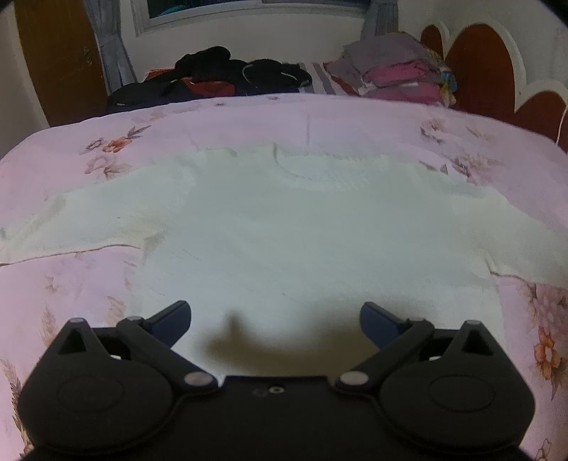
Relative to the camera, pixel [153, 353] sits at a depth of 0.070 m.
Weighing pixel [446, 282] against pixel [327, 210] for camera distance, the nearer is pixel [446, 282].
The distance from the camera to pixel [73, 110] exceeds that to pixel [280, 28] by 0.213 m.
